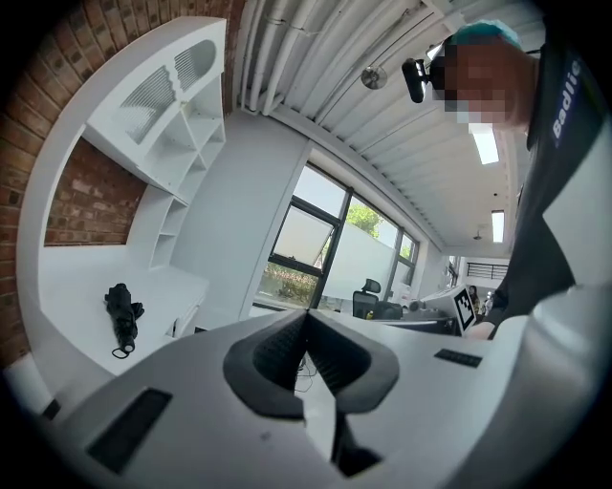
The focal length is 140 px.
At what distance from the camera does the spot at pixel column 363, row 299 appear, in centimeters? The depth is 183.3 centimeters.
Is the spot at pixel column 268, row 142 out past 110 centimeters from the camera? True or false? true
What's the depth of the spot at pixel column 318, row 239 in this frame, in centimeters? That's 210.8 centimeters.
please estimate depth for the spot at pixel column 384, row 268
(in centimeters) I'd estimate 267.9 centimeters.
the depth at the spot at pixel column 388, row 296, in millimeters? The camera is 2668 millimeters from the spot at pixel column 388, row 296.
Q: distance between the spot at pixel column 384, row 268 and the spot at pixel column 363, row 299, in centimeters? I get 118.6 centimeters.
